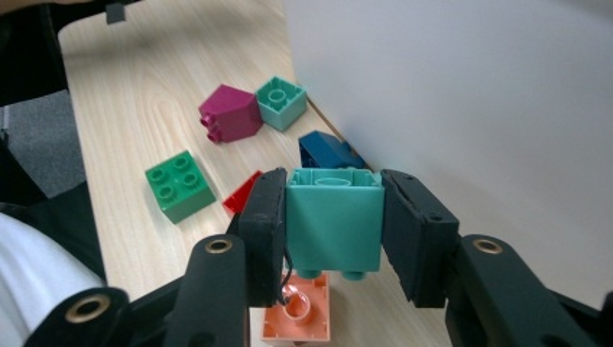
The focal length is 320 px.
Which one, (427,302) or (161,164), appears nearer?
(427,302)

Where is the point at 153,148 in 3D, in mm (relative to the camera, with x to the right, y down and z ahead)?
(-119, -20, 245)

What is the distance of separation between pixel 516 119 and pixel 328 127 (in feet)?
0.522

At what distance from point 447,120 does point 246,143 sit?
0.157 metres

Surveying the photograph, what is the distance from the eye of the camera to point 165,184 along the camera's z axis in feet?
0.658

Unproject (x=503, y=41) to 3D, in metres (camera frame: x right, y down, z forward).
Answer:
(0.053, -0.036, 0.084)

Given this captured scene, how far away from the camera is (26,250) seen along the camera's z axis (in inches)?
9.16

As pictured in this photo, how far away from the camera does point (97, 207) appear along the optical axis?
0.710 feet

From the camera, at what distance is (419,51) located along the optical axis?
0.371ft

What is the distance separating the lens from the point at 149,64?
31.0 centimetres

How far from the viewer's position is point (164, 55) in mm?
317

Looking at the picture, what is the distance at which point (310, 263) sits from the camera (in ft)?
0.344

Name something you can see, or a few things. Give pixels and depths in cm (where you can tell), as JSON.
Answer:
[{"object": "red block", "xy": [242, 194]}, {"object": "dark blue block", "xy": [327, 152], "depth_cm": 19.1}, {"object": "dark pink block", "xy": [230, 113], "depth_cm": 22.1}, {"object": "small light teal block", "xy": [281, 103], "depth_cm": 23.7}, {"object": "bin", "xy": [463, 109], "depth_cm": 11.0}, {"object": "green block", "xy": [179, 185], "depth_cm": 20.0}]

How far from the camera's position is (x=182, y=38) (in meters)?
0.334

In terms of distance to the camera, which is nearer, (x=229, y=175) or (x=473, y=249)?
(x=473, y=249)

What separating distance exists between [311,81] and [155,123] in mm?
137

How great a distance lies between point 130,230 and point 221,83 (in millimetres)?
150

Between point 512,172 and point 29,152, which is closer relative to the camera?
point 512,172
